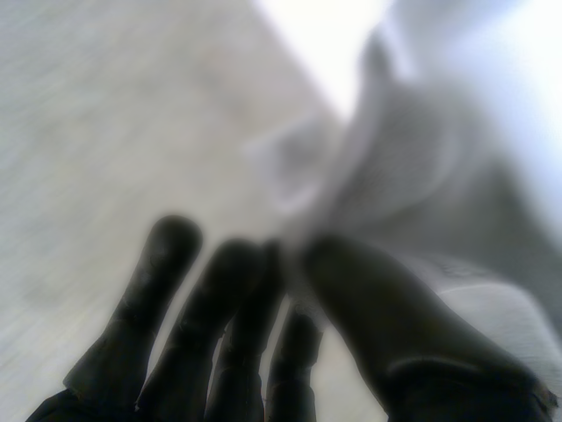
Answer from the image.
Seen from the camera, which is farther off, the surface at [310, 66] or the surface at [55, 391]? surface at [310, 66]
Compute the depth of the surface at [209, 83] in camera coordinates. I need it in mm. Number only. 571
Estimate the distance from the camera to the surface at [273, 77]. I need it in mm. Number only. 612
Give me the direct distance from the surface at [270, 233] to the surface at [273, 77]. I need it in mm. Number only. 275
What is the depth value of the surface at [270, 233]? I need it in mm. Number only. 607
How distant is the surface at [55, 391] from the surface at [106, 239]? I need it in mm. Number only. 225
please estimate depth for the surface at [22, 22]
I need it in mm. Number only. 478
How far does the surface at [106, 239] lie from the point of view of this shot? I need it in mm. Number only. 513
